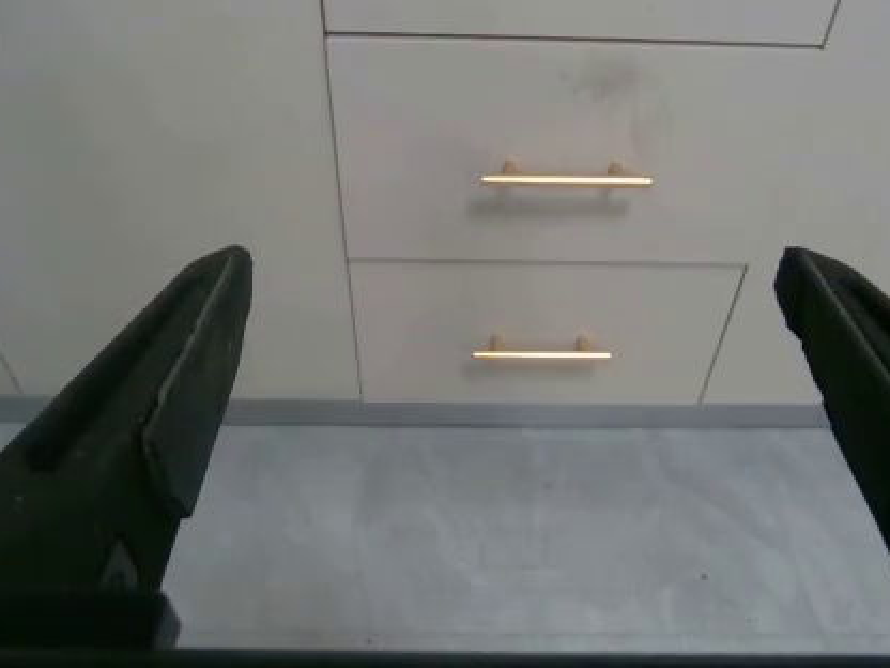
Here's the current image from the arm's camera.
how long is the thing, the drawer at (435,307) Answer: ~42.7 centimetres.
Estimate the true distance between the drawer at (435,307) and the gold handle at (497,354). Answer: ~9.5 centimetres.
